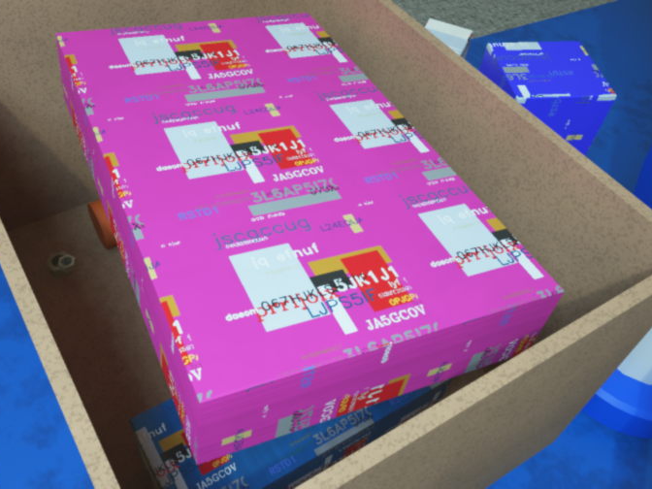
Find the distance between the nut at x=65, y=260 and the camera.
From where the picture was taken, the nut at x=65, y=260 is about 54.9 centimetres away.
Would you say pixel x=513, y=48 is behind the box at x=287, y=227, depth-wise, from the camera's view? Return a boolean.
true
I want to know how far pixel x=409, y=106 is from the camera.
The camera sees pixel x=409, y=106 at a depth of 48.5 centimetres.
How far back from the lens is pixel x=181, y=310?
Seen from the camera, pixel x=181, y=310 lies at a depth of 28.7 centimetres.
